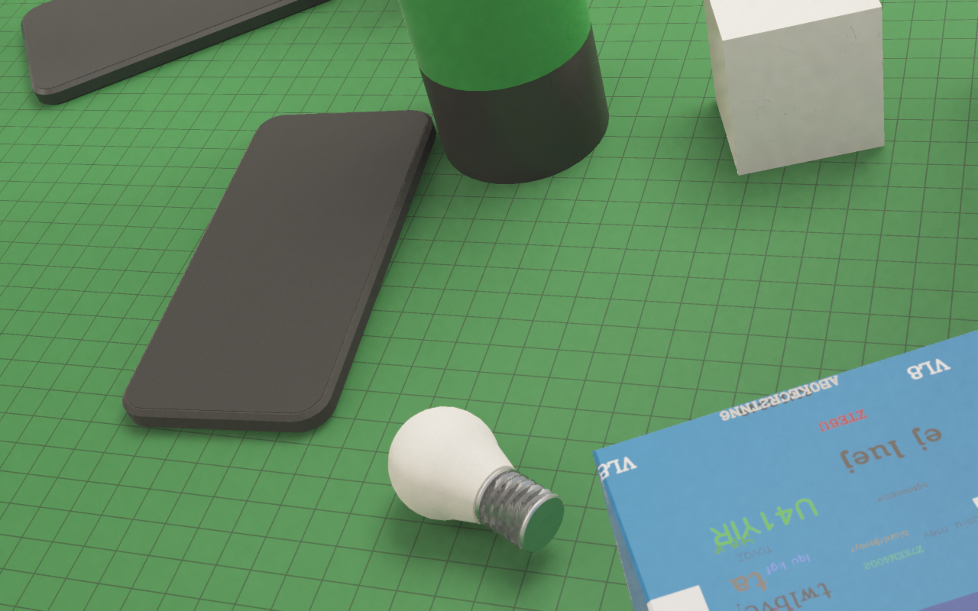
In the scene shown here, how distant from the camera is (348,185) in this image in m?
0.477

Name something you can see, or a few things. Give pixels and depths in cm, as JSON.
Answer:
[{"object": "block", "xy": [797, 78], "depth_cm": 42.4}, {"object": "phone", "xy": [284, 276], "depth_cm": 45.0}]

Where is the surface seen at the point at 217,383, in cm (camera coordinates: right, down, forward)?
(-8.3, 2.4, 42.2)

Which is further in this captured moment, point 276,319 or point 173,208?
point 173,208

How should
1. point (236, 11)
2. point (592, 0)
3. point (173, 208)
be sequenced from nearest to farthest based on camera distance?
point (173, 208) < point (592, 0) < point (236, 11)

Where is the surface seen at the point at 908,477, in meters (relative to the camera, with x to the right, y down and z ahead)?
(0.084, 0.035, 0.278)

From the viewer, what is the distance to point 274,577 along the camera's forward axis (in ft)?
1.234

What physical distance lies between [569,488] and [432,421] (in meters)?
0.043

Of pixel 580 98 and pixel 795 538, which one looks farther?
pixel 580 98

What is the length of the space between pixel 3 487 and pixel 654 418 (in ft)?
0.655

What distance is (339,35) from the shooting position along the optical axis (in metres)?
0.560

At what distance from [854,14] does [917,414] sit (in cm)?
16.3

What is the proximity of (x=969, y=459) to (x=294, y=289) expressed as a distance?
23.4 centimetres

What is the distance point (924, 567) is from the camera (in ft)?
0.864

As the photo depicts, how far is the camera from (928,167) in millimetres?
433

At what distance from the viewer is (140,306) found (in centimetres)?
46.8

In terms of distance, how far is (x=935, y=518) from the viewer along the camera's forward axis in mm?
270

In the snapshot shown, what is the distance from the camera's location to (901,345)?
38.6 centimetres
